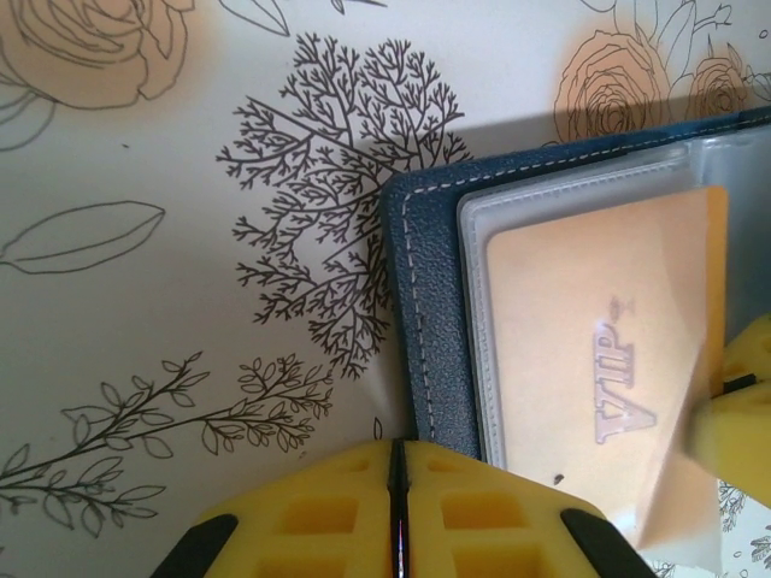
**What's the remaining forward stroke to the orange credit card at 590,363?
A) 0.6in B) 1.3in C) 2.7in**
A) 0.6in

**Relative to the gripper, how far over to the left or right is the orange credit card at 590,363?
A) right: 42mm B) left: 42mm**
A) right: 42mm

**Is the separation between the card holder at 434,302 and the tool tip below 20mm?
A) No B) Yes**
A) No

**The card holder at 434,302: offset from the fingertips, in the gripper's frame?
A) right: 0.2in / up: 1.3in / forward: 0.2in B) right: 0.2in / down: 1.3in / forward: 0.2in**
A) right: 0.2in / up: 1.3in / forward: 0.2in

